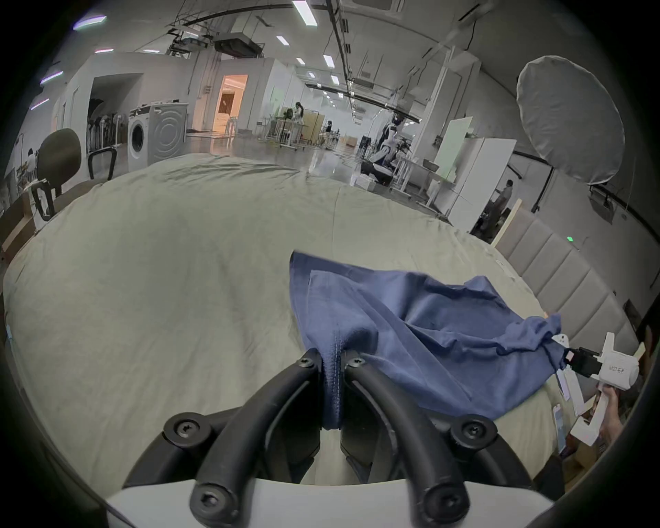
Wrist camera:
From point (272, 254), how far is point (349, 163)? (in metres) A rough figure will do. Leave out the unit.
5.19

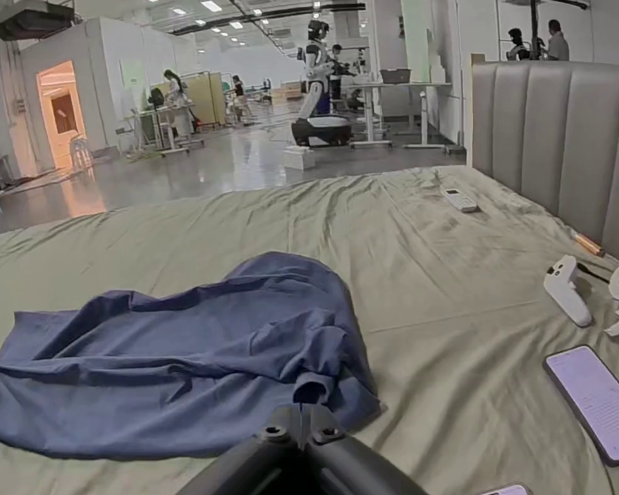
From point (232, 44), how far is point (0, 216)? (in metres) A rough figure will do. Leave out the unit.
6.02

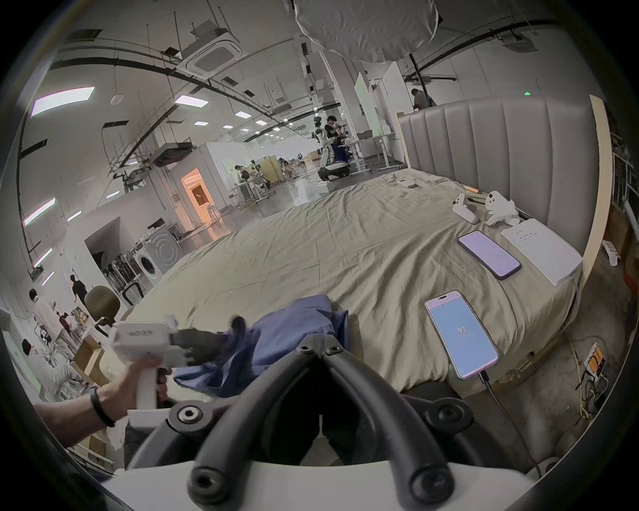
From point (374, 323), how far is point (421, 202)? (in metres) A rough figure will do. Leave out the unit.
0.53

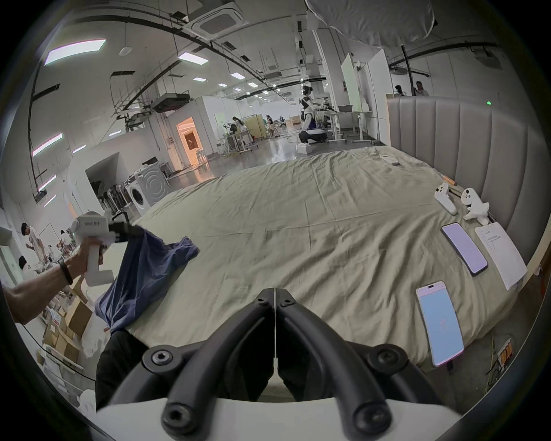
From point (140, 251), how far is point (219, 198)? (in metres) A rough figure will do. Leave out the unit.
0.47

